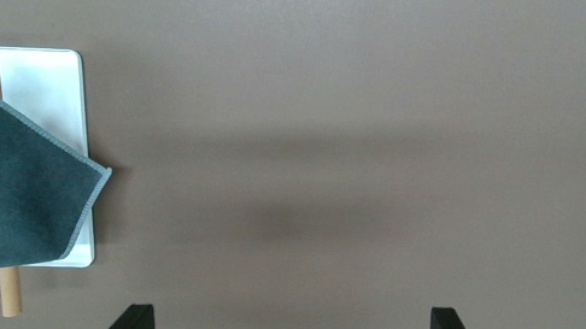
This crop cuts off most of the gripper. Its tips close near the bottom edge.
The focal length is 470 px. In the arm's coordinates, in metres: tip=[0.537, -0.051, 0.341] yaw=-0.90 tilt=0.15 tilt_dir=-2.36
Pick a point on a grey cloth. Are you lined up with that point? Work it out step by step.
Grey cloth: pixel (16, 193)
Spot straight below the gripper: (309, 122)
Gap right in the picture ≈ -0.251 m
Gap up in the picture ≈ -0.035 m
Picture right, in the arm's axes = (cos(yaw), sin(yaw)) = (cos(-0.90), sin(-0.90)) = (0.622, -0.783)
Picture up, in the arm's axes = (-sin(yaw), cos(yaw)) = (0.783, 0.622)
Move = gap right × picture right + gap up × picture up = -0.251 × (0.622, -0.783) + (-0.035) × (0.783, 0.622) = (-0.184, 0.175) m
Target = tip + move = (0.537, -0.051) + (-0.184, 0.175) = (0.353, 0.124) m
Length of the move = √((-0.184)² + 0.175²) = 0.254 m
Lined up (within 0.02 m)? 0.254 ≥ 0.02, so no
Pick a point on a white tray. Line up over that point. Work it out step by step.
White tray: pixel (44, 86)
Spot straight below the gripper: (309, 122)
Gap right in the picture ≈ -0.273 m
Gap up in the picture ≈ 0.045 m
Picture right, in the arm's axes = (cos(yaw), sin(yaw)) = (cos(-0.90), sin(-0.90)) = (0.622, -0.783)
Picture up, in the arm's axes = (-sin(yaw), cos(yaw)) = (0.783, 0.622)
Move = gap right × picture right + gap up × picture up = -0.273 × (0.622, -0.783) + 0.045 × (0.783, 0.622) = (-0.135, 0.242) m
Target = tip + move = (0.537, -0.051) + (-0.135, 0.242) = (0.402, 0.191) m
Length of the move = √((-0.135)² + 0.242²) = 0.277 m
Lined up before the move (within 0.02 m)? 0.277 ≥ 0.02, so no
